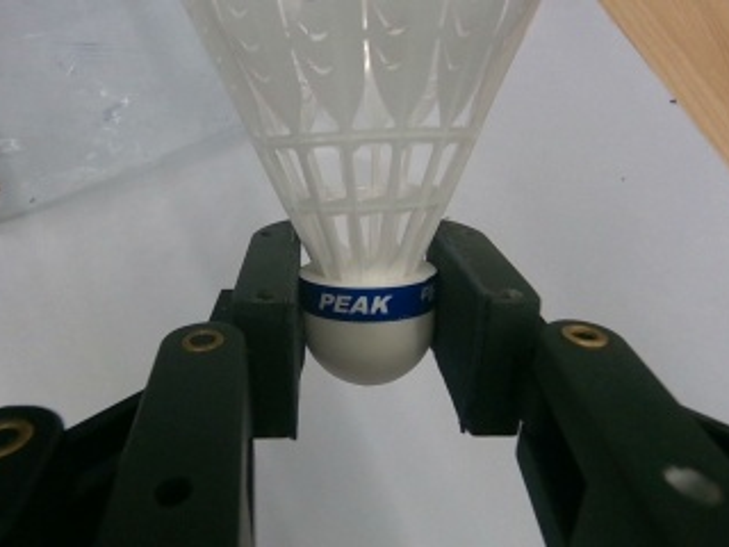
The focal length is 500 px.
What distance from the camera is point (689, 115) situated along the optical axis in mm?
273

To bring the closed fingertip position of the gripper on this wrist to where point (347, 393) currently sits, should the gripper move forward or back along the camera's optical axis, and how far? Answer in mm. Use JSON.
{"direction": "forward", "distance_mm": 122}

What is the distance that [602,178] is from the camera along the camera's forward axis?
0.873 feet

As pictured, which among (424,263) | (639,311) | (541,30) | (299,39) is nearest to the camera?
(299,39)

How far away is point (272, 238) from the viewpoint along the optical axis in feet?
0.348

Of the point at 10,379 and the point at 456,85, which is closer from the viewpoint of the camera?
the point at 456,85

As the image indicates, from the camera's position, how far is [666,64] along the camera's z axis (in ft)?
1.011

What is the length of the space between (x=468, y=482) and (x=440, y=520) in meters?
0.021

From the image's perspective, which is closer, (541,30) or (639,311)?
(639,311)

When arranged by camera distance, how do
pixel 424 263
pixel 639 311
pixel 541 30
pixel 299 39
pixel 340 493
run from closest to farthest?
pixel 299 39 → pixel 424 263 → pixel 340 493 → pixel 639 311 → pixel 541 30

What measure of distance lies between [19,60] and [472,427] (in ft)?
1.055

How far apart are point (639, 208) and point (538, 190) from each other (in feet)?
0.168

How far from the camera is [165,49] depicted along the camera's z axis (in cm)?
27.4

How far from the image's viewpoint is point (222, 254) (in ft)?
0.812

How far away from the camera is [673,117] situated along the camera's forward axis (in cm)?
27.6

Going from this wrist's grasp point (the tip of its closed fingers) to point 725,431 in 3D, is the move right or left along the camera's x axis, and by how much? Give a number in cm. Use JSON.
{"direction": "right", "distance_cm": 5.0}

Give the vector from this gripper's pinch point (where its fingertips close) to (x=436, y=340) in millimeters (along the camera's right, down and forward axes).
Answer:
(14, 5, -10)

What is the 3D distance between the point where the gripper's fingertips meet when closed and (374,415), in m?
0.133

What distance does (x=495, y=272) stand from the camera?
0.297ft

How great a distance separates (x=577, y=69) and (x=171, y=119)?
8.85 inches

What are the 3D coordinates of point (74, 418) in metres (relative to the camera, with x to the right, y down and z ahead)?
(-0.139, 0.069, 0.225)

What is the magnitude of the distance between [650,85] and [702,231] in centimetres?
8.4

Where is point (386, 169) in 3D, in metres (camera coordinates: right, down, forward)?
(0.003, -0.017, 0.083)

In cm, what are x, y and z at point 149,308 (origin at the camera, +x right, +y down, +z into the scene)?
(-10.8, 1.8, 23.9)

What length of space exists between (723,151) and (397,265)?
292 millimetres

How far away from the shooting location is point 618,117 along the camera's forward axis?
0.275 meters

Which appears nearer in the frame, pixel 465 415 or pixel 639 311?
pixel 465 415
